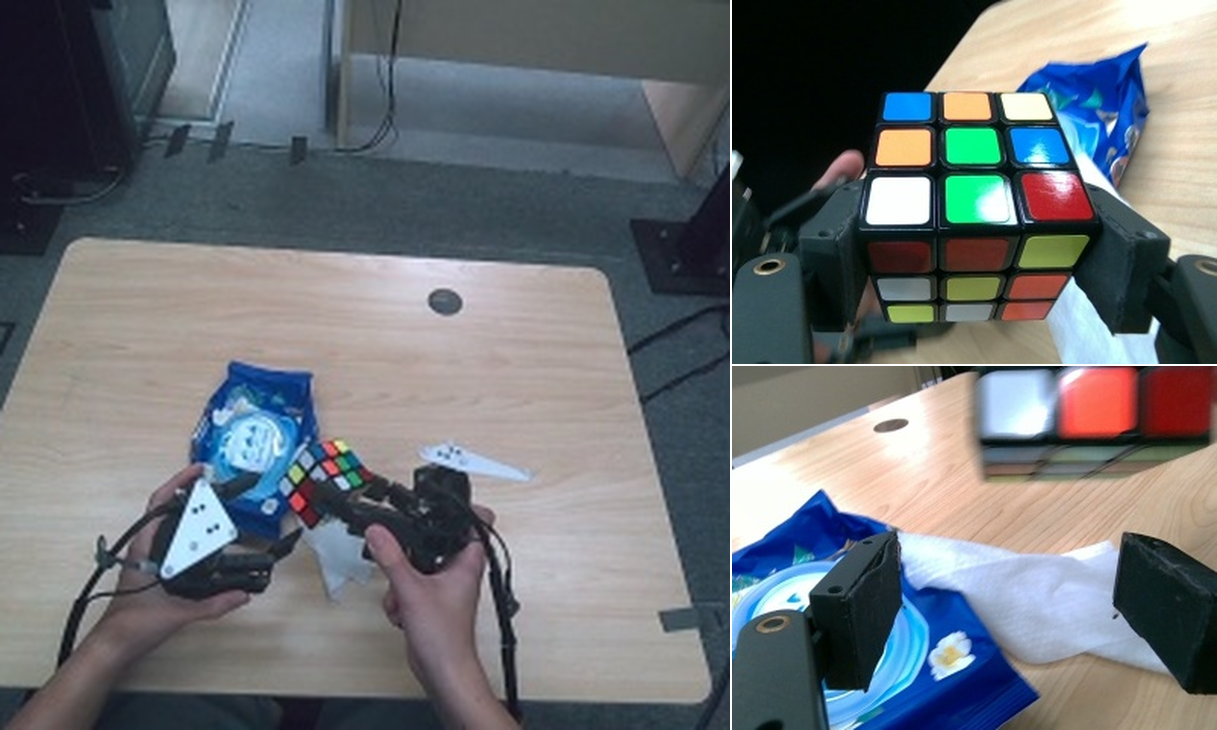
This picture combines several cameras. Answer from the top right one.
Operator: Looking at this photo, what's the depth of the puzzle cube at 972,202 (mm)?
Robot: 80 millimeters
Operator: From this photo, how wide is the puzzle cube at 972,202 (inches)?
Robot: 2.2 inches
